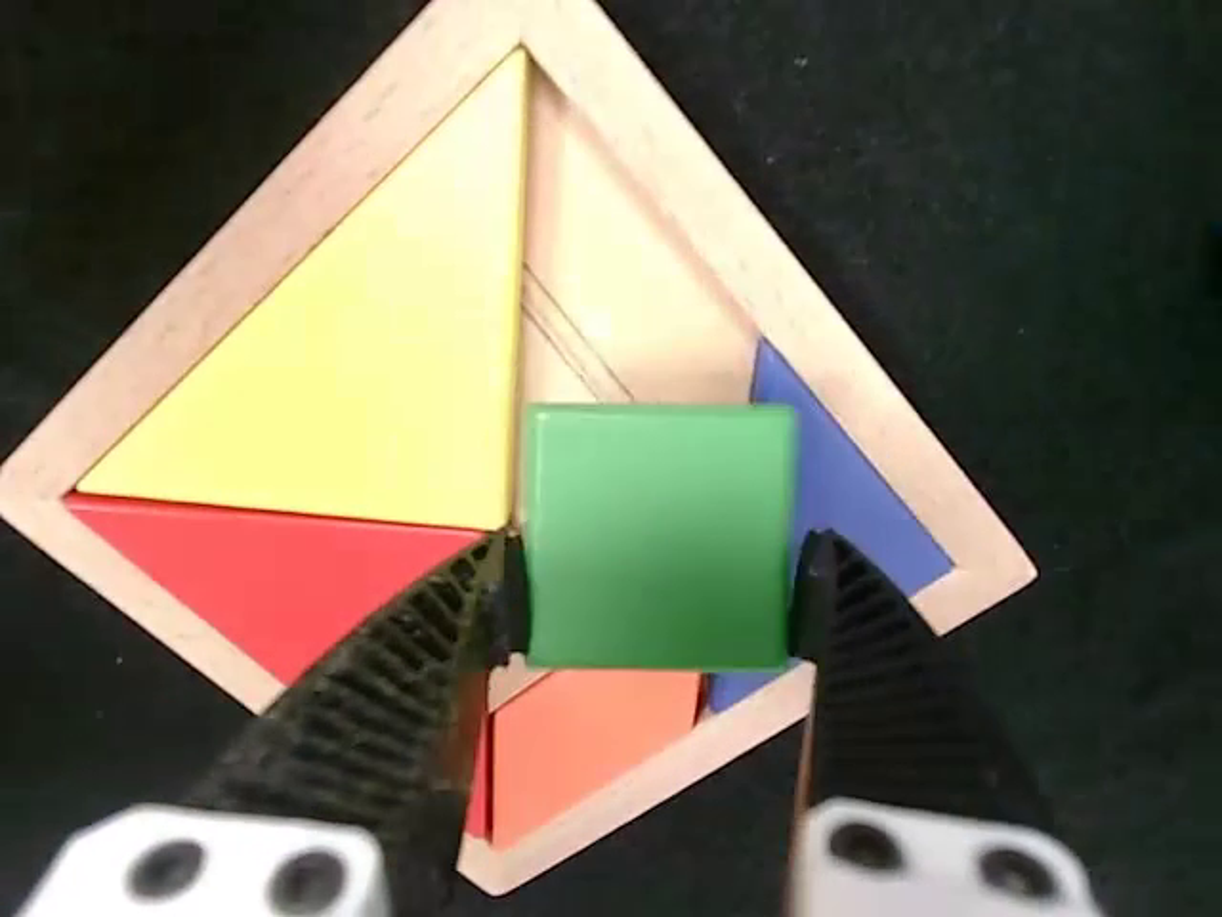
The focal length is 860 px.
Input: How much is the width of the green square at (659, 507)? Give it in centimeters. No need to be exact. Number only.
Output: 4
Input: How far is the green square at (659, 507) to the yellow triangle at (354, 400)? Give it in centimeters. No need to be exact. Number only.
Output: 5
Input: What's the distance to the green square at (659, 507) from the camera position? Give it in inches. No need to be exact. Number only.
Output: 5
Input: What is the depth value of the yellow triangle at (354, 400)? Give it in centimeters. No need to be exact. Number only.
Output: 13
